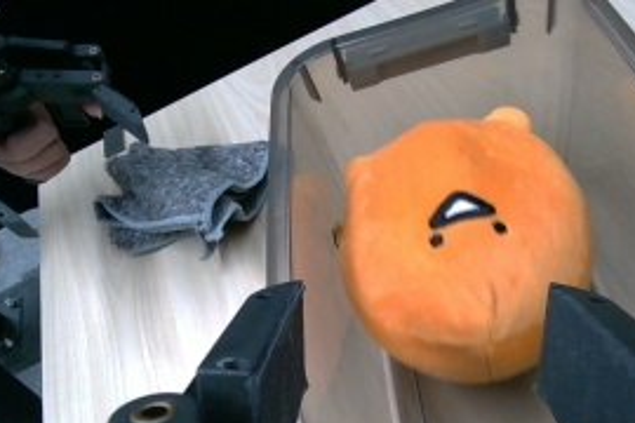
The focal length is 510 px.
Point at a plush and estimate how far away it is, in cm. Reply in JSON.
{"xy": [462, 229], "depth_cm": 20.9}
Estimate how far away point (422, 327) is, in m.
0.21
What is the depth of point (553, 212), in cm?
21.8
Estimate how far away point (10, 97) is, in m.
0.33
